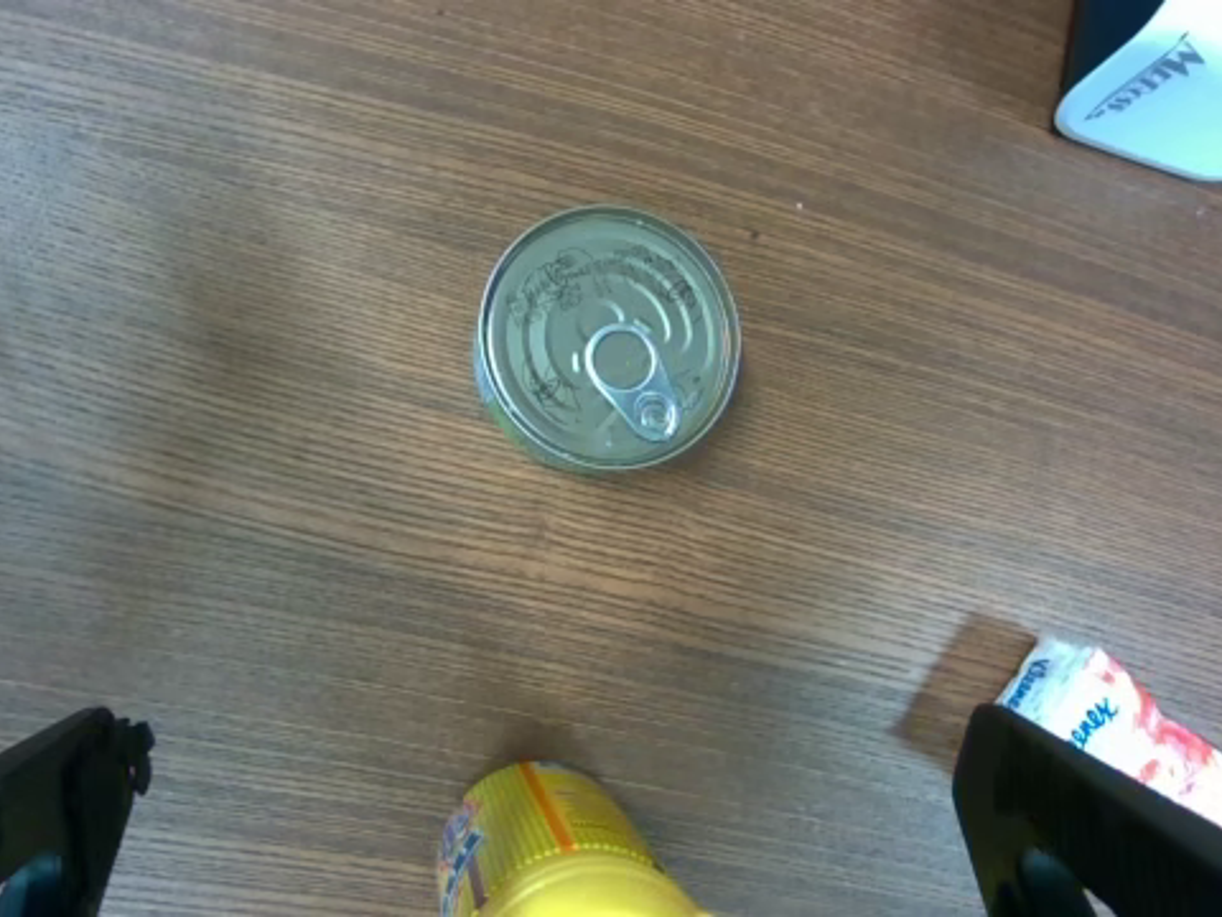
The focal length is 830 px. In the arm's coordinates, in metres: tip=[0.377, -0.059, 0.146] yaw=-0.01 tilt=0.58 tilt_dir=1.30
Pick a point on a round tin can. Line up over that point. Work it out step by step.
Round tin can: at (609, 340)
Where the gripper would land: (453, 625)
Error right in the image ~ 0.040 m
Error up in the image ~ 0.082 m
Image right, in the arm's axes = (cos(yaw), sin(yaw)) = (cos(-0.01), sin(-0.01)) = (1.000, -0.010)
Image up, in the arm's axes = (-sin(yaw), cos(yaw)) = (0.010, 1.000)
Move = error right * image right + error up * image up = 0.040 * (1.000, -0.010) + 0.082 * (0.010, 1.000) = (0.041, 0.082) m
Target = tip + move = (0.377, -0.059) + (0.041, 0.082) = (0.418, 0.023) m
Length of the move = sqrt(0.041**2 + 0.082**2) = 0.092 m
Lined up before the move (within 0.02 m)? 0.092 >= 0.02, so no
